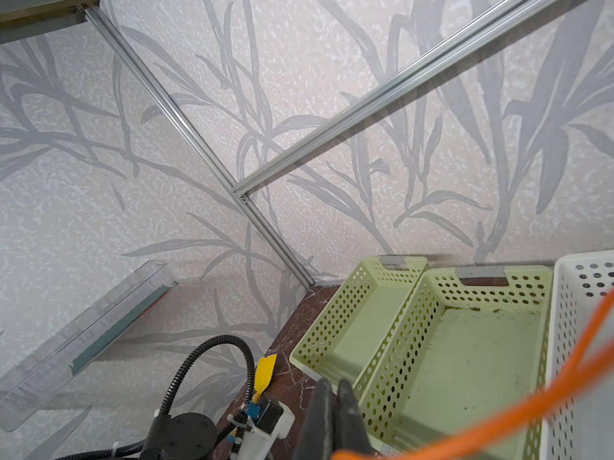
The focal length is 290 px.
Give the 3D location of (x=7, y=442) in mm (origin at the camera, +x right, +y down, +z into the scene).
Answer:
(-577, 386, 622)

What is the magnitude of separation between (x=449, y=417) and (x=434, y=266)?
0.329 meters

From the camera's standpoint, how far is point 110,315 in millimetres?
676

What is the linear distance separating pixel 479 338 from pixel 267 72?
2.042 ft

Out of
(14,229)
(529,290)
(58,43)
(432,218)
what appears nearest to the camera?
(529,290)

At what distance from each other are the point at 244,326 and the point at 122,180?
19.91 inches

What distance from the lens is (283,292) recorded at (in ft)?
3.335

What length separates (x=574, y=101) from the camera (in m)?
0.354

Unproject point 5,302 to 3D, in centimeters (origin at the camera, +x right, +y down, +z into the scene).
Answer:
(-60.8, 13.8, 64.7)

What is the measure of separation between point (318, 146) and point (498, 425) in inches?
22.89

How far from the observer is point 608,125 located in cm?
34.7

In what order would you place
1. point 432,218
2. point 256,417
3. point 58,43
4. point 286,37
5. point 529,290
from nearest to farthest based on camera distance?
1. point 256,417
2. point 529,290
3. point 286,37
4. point 432,218
5. point 58,43

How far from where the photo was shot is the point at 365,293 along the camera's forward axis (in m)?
0.736

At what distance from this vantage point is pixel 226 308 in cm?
90.1

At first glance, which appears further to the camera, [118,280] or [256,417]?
[118,280]

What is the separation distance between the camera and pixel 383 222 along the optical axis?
0.691 meters

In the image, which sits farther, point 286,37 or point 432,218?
point 432,218

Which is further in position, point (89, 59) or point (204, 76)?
point (89, 59)

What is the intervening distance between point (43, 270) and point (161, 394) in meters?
0.381

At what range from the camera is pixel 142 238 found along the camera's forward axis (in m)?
0.803

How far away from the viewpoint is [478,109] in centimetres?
42.6

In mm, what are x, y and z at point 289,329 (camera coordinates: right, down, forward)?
(-50, 278, 888)

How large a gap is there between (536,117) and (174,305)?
0.874 m
